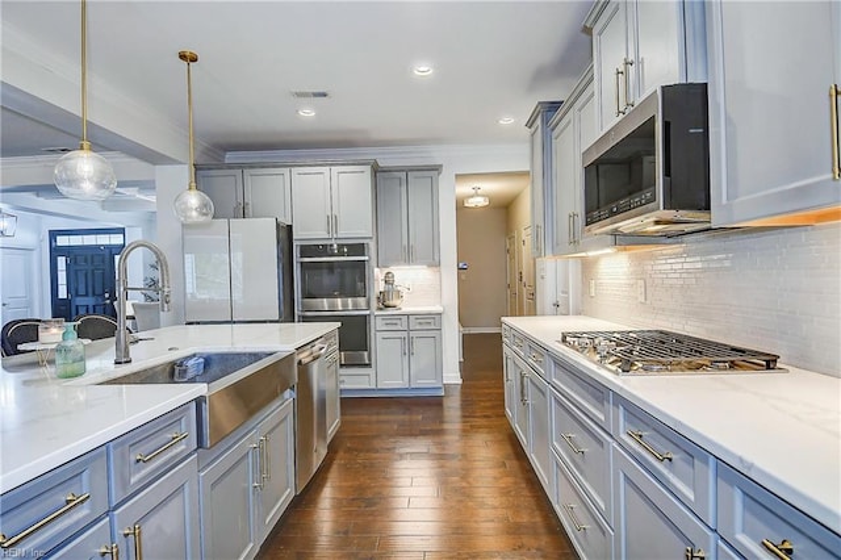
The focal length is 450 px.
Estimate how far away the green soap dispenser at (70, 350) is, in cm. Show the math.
Endpoints: (70, 322), (70, 378)
True size ≈ 19.9 cm
Size in pixels = 378 - 322 = 56 px
Depth = focal length × true size / size in pixels = 450 × 19.9 / 56 = 159.9 cm
